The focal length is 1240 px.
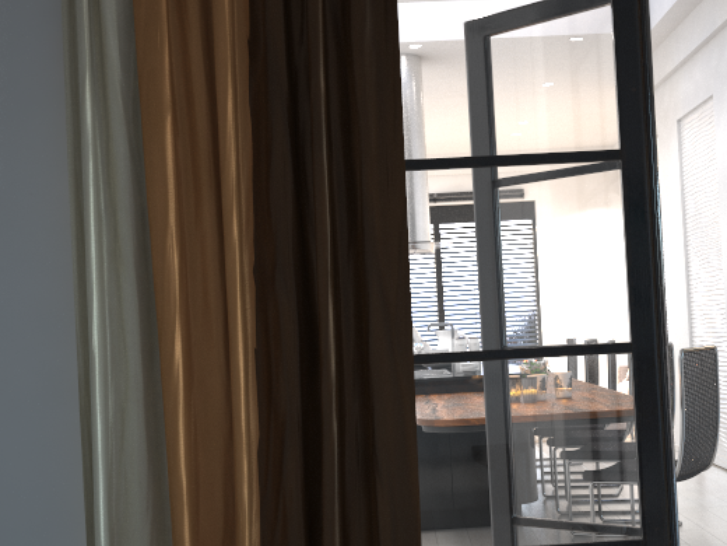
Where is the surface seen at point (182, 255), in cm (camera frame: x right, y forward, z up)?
(-43, 299, 4)

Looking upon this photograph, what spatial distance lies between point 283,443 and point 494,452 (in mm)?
624

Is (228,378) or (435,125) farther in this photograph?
(435,125)

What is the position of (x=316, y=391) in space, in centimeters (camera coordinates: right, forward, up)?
(-11, 298, -28)

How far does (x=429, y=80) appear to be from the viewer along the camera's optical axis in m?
3.30

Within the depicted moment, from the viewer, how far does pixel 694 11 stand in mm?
8852

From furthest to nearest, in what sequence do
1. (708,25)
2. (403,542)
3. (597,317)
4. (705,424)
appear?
(708,25), (705,424), (597,317), (403,542)

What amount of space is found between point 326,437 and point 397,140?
27.9 inches

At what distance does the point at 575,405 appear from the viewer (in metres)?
3.26

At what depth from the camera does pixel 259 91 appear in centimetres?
301

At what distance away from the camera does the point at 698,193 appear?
9.31 metres

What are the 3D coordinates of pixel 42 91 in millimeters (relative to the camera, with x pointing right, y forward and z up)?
(-780, 3102, 441)

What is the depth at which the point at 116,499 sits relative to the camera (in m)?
2.98

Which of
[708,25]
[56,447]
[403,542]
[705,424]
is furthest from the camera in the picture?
[708,25]

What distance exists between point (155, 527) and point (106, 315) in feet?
1.70

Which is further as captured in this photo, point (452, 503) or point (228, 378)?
point (452, 503)

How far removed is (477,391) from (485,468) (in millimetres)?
205

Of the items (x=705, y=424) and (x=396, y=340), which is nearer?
(x=396, y=340)

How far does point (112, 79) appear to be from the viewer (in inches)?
119

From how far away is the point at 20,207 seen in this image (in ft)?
10.1

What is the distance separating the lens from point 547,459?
3.25 m

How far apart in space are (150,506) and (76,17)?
46.8 inches

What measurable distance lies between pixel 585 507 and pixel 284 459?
0.85 metres
